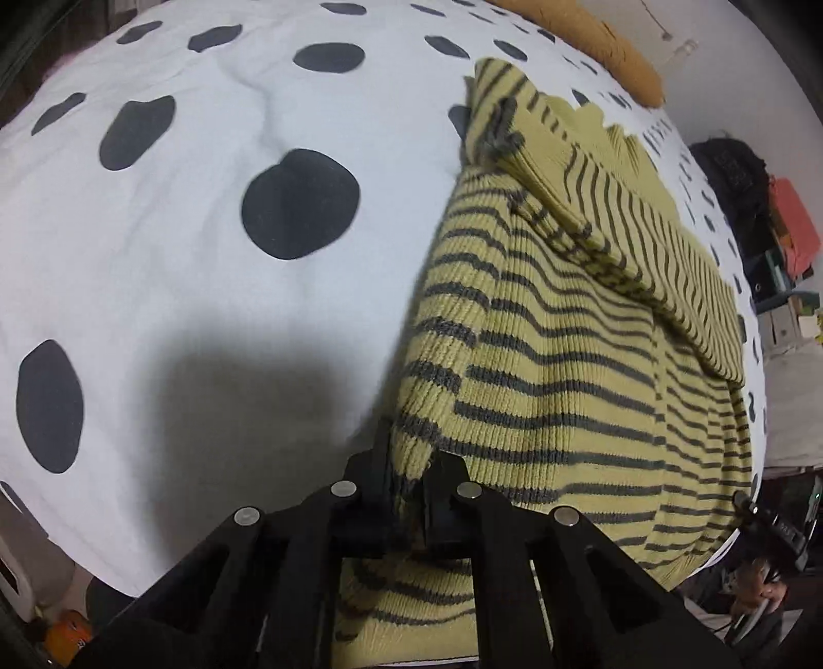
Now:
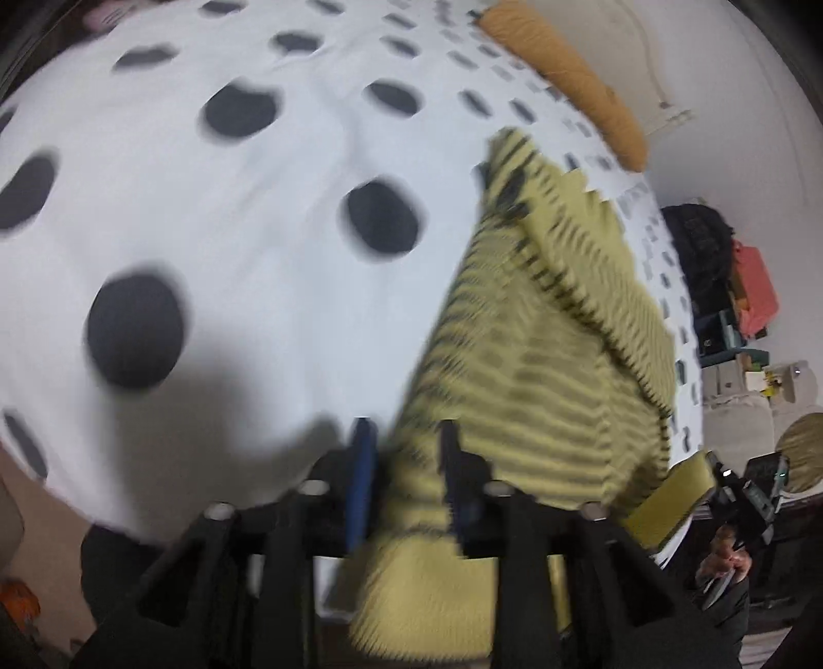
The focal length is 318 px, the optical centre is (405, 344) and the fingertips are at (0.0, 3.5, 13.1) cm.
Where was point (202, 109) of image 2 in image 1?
[100, 143]
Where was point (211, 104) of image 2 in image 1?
[109, 133]
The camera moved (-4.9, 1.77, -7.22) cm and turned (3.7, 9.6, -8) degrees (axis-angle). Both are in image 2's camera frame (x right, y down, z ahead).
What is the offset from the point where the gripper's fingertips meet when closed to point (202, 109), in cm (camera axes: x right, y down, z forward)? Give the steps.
Match in image 1: (100, 143)
Lens distortion: too large to triangulate
Estimated depth ≈ 14.1 cm
Right of the camera ≈ -14.2 cm
Down from the camera ≈ -16.4 cm
Offset = (right, down, depth) - fingertips = (-14.2, -16.4, 14.1) - (0.0, 3.5, 13.1) = (-14.2, -19.9, 1.0) cm
Would closing now pinch that exact spot? no
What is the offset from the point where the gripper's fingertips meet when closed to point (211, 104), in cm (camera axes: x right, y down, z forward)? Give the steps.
Match in image 1: (109, 133)
Lens distortion: too large to triangulate
Estimated depth ≈ 14.6 cm
Right of the camera ≈ -14.0 cm
Down from the camera ≈ -17.3 cm
Offset = (right, down, depth) - fingertips = (-14.0, -17.3, 14.6) - (0.0, 3.5, 13.1) = (-14.0, -20.8, 1.5) cm
Would closing now pinch that exact spot? no
